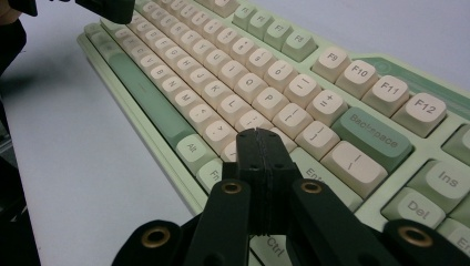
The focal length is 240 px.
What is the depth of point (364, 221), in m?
0.109
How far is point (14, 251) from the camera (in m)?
0.250
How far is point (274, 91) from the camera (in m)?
0.151
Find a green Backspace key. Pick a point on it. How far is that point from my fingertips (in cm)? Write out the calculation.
Where the fingertips would meet: pixel (253, 151), depth: about 11.2 cm
Green Backspace key: pixel (373, 132), depth: about 12.2 cm
Forward = object depth - fingertip depth = 12.2 - 11.2 = 1.0 cm
Right of the fingertips: about 6.2 cm
Down from the fingertips: about -0.9 cm
Total distance = sqrt(forward^2 + right^2 + down^2) = sqrt(1.0^2 + 6.2^2 + (-0.9)^2) = 6.3 cm
